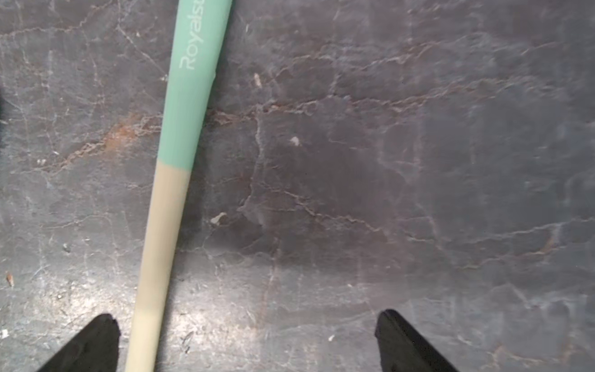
Which sits further from the lens, point (367, 184) or the cream shaft at pixel (166, 209)? Answer in a sentence.
Of the cream shaft at pixel (166, 209) and point (367, 184), the one sitting further away is point (367, 184).
How far off is point (25, 35) from whoever took this picture (cm)? Round it. Answer in a sentence.
The z-distance from the camera to point (25, 35) is 11 centimeters.
Estimate the camera's range to point (173, 293). I need it in cm. Round it. Answer in a sentence.
Point (173, 293) has a depth from the camera of 14 centimeters.
What's the z-distance of point (65, 110) from the camera (cm)? Round it. Answer in a sentence.
Point (65, 110) appears at a camera distance of 12 centimeters.
what depth is point (223, 181) at
I need it in cm. Round it. Answer in a sentence.
In this image, the depth of point (223, 181) is roughly 13 centimeters.
How far from the camera would you say point (306, 292) is (cm)? Round it. Answer in a sentence.
The distance from the camera to point (306, 292) is 15 centimeters.
How far away does point (211, 217) sit from the point where this was shot (cm)? Round it. Answer in a sentence.
Looking through the camera, point (211, 217) is about 13 centimeters away.
How far do you reckon the cream shaft at pixel (166, 209) is from point (65, 110) (cm)? Round it. Reply in plain English.
Straight-line distance, the cream shaft at pixel (166, 209) to point (65, 110): 7 centimeters.
